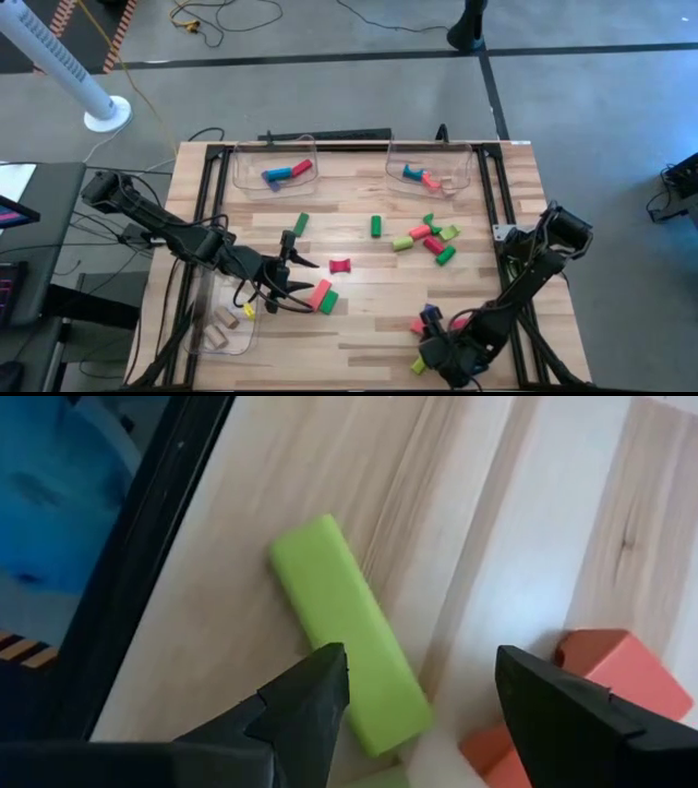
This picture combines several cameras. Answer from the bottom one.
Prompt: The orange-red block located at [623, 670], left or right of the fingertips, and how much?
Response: It comes to 5.6 cm right.

